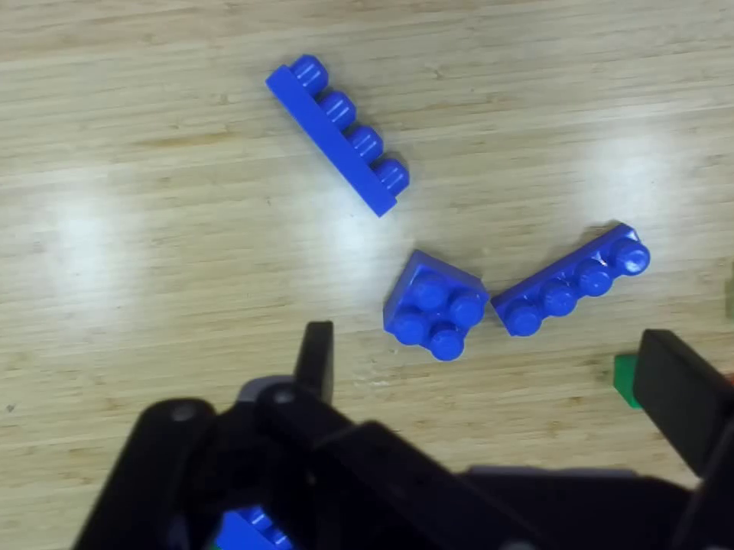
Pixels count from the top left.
Between the spot at pixel (x=266, y=475) and the spot at pixel (x=526, y=160), the one closer to the camera is the spot at pixel (x=266, y=475).
A straight line from the spot at pixel (x=266, y=475) to the spot at pixel (x=602, y=363) would be 17.6 in long.
Straight-line distance, the spot at pixel (x=339, y=144) to the spot at pixel (x=363, y=323): 6.2 in.
From the lens, the spot at pixel (x=647, y=306) is about 18.8 in away.
Looking through the camera, the spot at pixel (x=363, y=323) is about 19.1 in away.
Between the spot at pixel (x=339, y=144) and the spot at pixel (x=602, y=363), the nearer to the camera turns out to be the spot at pixel (x=339, y=144).
In camera coordinates, the spot at pixel (x=167, y=334) has a depth of 19.4 in.
